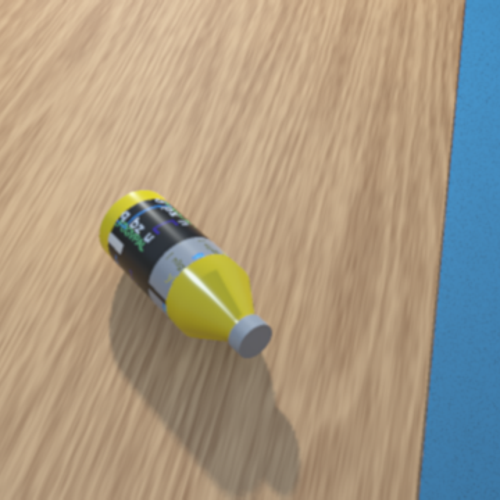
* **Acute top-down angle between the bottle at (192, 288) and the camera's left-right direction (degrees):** 54 degrees
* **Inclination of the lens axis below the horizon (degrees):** 43 degrees
